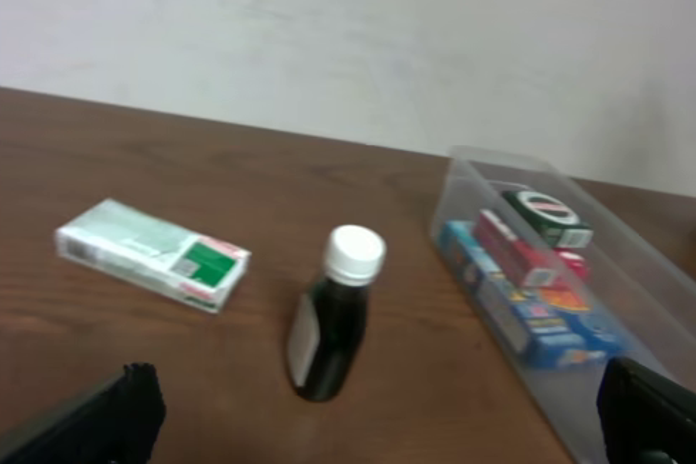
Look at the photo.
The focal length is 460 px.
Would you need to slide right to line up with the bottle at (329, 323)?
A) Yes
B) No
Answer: B) No
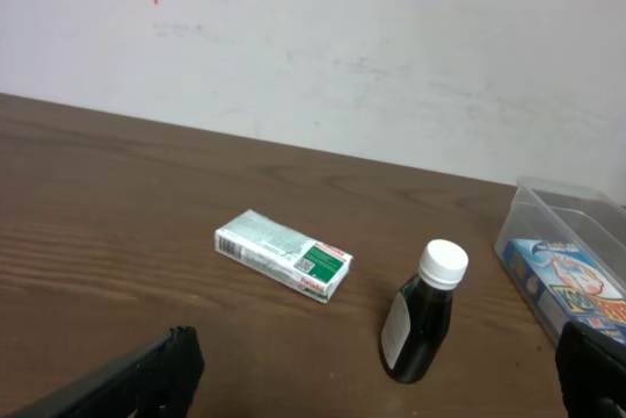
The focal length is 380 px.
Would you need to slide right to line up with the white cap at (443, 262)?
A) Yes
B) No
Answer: A) Yes
